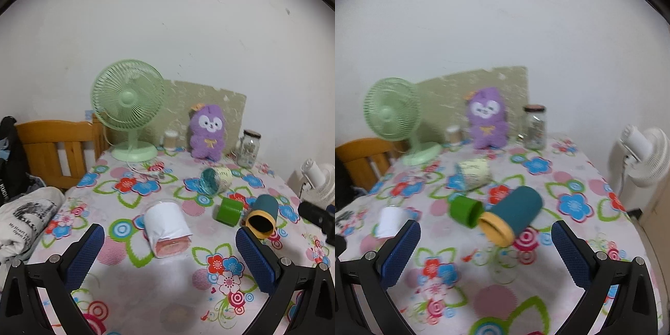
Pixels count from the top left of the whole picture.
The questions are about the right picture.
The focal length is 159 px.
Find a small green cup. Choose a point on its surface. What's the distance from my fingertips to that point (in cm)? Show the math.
Where the fingertips would meet: at (486, 220), depth: about 12.9 cm
Small green cup: at (465, 210), depth: about 26.5 cm
Forward = object depth - fingertip depth = 26.5 - 12.9 = 13.6 cm
Right of the fingertips: about -3.5 cm
Down from the fingertips: about 2.1 cm
Total distance = sqrt(forward^2 + right^2 + down^2) = sqrt(13.6^2 + (-3.5)^2 + 2.1^2) = 14.2 cm
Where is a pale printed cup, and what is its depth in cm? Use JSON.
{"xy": [475, 172], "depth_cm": 34.8}
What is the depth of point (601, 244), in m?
0.20
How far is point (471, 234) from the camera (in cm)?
27.4
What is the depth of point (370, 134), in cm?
65.4
